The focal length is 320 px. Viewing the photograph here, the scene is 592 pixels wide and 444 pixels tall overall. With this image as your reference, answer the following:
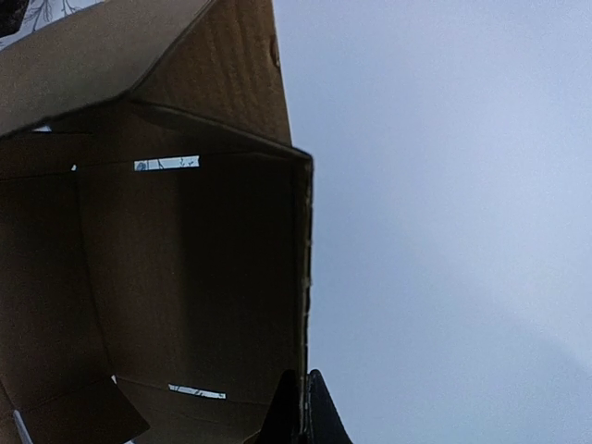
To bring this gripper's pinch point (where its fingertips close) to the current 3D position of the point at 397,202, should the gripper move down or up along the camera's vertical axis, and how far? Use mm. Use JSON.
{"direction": "up", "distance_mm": 81}

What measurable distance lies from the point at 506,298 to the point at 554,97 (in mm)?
373

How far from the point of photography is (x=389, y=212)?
0.480 meters

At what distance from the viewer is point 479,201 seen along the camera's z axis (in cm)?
45.0

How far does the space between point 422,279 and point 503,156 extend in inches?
9.73

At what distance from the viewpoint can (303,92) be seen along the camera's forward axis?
1.649ft

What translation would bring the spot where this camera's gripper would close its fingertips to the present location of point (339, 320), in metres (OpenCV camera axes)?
(0.067, 0.112, 0.404)

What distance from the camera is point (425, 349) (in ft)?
1.537

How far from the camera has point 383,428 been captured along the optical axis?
1.579 ft

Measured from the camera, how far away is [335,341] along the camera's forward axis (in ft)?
1.637

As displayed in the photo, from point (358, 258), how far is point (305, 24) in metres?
0.425

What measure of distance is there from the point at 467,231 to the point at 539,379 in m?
0.338

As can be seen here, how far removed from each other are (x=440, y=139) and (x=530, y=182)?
17.8cm

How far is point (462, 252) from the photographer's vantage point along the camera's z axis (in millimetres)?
457

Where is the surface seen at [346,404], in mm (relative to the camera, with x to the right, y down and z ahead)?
(87, 331, 495)

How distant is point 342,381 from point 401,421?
0.144m

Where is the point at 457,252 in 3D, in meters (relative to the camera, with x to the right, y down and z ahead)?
(0.255, 0.053, 0.458)

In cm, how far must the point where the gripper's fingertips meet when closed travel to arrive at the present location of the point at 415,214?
42.5

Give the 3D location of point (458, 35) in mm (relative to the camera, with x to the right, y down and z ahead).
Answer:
(286, -328, 445)

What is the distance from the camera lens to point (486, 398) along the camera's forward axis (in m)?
0.442

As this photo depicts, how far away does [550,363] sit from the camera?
413mm
